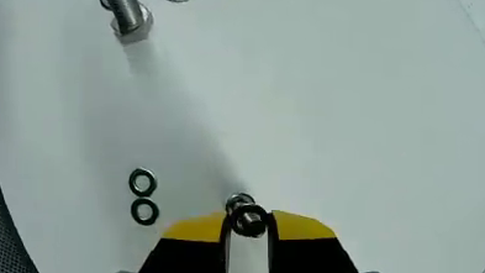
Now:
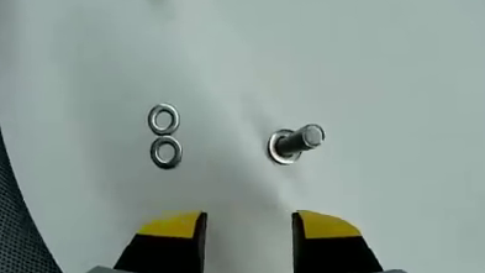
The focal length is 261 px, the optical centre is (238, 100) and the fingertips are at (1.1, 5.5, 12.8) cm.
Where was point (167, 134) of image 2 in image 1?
[146, 195]
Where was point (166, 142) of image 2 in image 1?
[145, 202]
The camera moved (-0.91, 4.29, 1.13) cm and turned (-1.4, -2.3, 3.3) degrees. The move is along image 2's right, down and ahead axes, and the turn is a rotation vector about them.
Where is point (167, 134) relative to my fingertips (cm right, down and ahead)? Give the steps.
Same point in image 1: (146, 195)
Lens distortion: too large to triangulate
Estimated depth ≈ 15.3 cm
Right of the camera ≈ -4.3 cm
Down from the camera ≈ 2.1 cm
From the fingertips = (right, down, depth) − fingertips = (-4.3, 2.1, 15.3) − (1.1, 5.5, 12.8) = (-5.4, -3.4, 2.5) cm
Between the fingers? no
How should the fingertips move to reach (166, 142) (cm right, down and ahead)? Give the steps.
Same point in image 1: (145, 202)
Lens distortion: too large to triangulate
Estimated depth ≈ 15.2 cm
Right of the camera ≈ -4.3 cm
Down from the camera ≈ 2.6 cm
From the fingertips = (right, down, depth) − fingertips = (-4.3, 2.6, 15.2) − (1.1, 5.5, 12.8) = (-5.4, -2.9, 2.4) cm
Between the fingers? no
